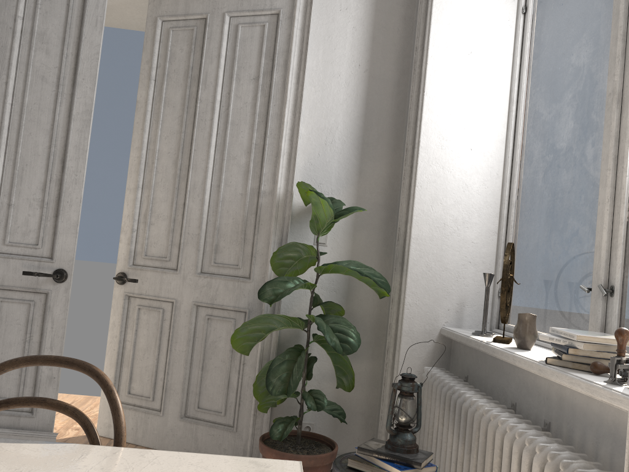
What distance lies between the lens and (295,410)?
308cm

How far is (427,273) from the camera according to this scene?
9.18ft

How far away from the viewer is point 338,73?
125 inches

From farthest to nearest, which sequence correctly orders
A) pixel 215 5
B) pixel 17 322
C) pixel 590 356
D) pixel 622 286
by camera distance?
pixel 215 5
pixel 17 322
pixel 622 286
pixel 590 356

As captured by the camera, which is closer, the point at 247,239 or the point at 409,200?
the point at 409,200

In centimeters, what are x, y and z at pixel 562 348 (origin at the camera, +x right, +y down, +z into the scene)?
(78, 34, 172)

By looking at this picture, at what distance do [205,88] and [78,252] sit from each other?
1680 inches

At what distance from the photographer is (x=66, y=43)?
3107mm

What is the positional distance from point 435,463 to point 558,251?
104cm

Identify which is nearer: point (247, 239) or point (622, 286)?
point (622, 286)

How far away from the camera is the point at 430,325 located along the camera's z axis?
2788 mm

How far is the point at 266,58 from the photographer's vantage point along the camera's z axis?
10.7 ft

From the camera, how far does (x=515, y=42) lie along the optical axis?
9.47 ft

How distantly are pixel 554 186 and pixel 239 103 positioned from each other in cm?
185

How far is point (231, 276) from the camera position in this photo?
3204 millimetres

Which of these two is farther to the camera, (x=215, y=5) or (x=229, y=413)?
(x=215, y=5)

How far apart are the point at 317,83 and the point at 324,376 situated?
1.69 m

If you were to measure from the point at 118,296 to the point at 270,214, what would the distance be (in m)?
1.14

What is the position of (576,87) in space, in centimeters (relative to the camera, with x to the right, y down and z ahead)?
(111, -65, 230)

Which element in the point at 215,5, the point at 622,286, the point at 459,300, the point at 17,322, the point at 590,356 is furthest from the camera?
the point at 215,5

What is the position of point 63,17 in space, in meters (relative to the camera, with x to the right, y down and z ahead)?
(-1.44, -1.28, 3.12)

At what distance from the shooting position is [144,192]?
3.45 m

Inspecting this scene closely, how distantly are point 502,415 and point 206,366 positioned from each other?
189 cm
